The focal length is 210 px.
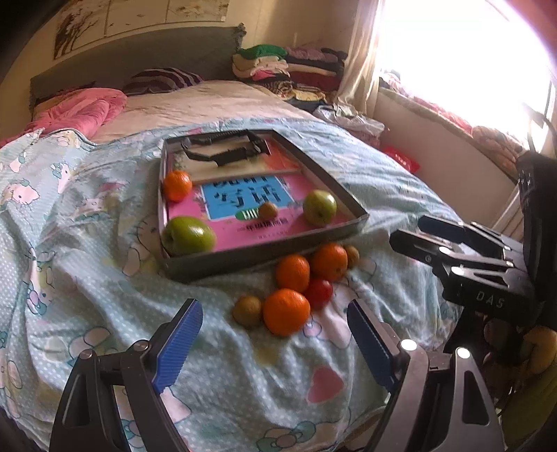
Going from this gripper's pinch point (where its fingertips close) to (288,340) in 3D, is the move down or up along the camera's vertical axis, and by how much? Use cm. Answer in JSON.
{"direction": "down", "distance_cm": 4.8}

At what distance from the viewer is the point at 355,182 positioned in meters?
0.337

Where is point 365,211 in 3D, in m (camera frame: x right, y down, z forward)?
(0.107, -0.038, 0.241)

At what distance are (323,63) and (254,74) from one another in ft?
2.153

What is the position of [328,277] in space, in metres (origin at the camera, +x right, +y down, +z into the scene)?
(0.052, 0.035, 0.210)

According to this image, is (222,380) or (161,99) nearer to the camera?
(222,380)

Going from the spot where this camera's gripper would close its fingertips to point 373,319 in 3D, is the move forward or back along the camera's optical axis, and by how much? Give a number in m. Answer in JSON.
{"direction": "back", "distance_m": 0.041}

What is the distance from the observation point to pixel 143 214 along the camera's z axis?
22.0 cm

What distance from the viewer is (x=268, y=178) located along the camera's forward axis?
316 millimetres

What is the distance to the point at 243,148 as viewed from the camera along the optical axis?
0.302 metres

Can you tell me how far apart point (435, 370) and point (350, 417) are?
0.130 metres

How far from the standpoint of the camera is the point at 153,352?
65 millimetres

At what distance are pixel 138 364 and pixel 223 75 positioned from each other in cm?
218.0

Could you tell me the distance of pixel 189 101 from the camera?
0.743 m

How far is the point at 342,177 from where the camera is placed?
0.344 metres

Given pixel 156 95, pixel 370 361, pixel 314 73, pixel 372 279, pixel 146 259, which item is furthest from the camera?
pixel 314 73

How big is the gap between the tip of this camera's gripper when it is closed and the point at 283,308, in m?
0.039

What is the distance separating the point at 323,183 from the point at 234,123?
1.078 feet

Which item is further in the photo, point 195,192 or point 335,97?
point 335,97

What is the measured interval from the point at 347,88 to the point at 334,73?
0.207 m

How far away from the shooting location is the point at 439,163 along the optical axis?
46.21 inches

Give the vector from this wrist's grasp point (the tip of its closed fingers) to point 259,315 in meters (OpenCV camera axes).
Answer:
(-0.013, 0.026, 0.040)

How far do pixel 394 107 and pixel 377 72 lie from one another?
356 mm

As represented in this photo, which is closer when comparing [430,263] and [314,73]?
[430,263]

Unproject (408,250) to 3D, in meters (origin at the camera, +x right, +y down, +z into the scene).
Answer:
(0.100, 0.006, 0.140)

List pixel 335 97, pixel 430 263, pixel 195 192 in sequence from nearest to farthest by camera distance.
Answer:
pixel 430 263 → pixel 195 192 → pixel 335 97

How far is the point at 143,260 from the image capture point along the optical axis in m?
0.183
